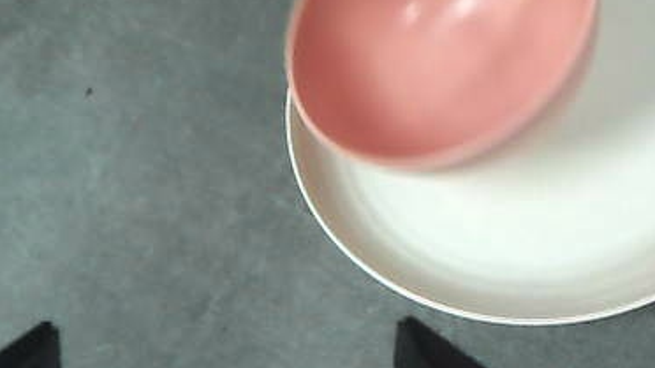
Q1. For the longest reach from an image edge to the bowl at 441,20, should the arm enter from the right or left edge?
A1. Left

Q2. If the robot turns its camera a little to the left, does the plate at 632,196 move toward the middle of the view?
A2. No

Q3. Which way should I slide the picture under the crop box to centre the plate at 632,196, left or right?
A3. Left

